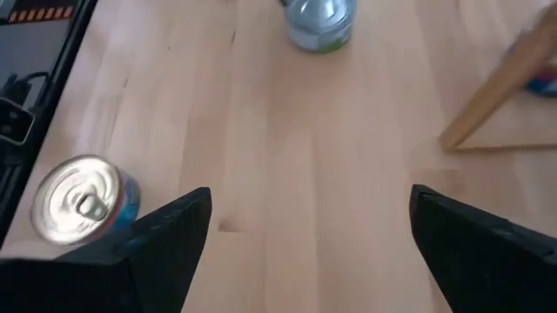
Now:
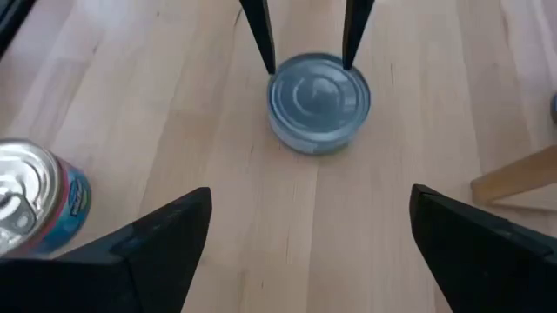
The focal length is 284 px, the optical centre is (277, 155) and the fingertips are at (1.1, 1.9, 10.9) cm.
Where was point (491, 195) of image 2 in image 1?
[454, 138]
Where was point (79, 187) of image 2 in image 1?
[131, 185]
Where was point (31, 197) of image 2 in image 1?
[101, 195]
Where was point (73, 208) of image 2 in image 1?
[130, 199]
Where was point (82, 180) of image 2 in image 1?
[132, 180]
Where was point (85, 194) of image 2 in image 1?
[136, 189]
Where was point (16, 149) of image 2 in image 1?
[86, 163]
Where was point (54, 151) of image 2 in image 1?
[110, 161]
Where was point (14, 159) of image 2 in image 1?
[86, 171]
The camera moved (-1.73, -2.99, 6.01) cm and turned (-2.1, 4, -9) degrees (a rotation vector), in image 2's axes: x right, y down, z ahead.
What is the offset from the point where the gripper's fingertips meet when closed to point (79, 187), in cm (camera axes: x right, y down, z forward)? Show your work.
In image 1: (131, 185)
Lens distortion: small
Without the rotation = (131, 185) rotated by (2.1, -4, 9) degrees = (103, 150)
Parallax in y = 150 − 187 = -37 px
Pixels from centre = 150 − 155 = -5 px
Depth = (focal length × move down − pixels from centre × move ahead) ÷ parallax = (284 × (-2.99) − (-5) × 6.01) ÷ (-37) = (-849.16 − (-30.05)) ÷ (-37) = -819.11 ÷ (-37) = 22.1 cm
Right of the camera ≈ -15.6 cm
Down from the camera ≈ 2.6 cm
From the fingertips = (right, down, depth) − fingertips = (-15.6, 2.6, 22.1) − (1.1, 1.9, 10.9) = (-16.7, 0.7, 11.2) cm
Would the fingertips close on that exact spot? no
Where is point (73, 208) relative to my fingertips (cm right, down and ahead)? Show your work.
In image 1: (130, 199)
Lens distortion: small
Without the rotation = (130, 199) rotated by (2.1, -4, 9) degrees = (100, 164)
Parallax in y = 164 − 208 = -44 px
Pixels from centre = 164 − 155 = 9 px
Depth = (focal length × move down − pixels from centre × move ahead) ÷ parallax = (284 × (-2.99) − 9 × 6.01) ÷ (-44) = (-849.16 − 54.09) ÷ (-44) = -903.25 ÷ (-44) = 20.5 cm
Right of the camera ≈ -14.9 cm
Down from the camera ≈ 3.9 cm
From the fingertips = (right, down, depth) − fingertips = (-14.9, 3.9, 20.5) − (1.1, 1.9, 10.9) = (-16.0, 2.0, 9.6) cm
Would the fingertips close on that exact spot? no
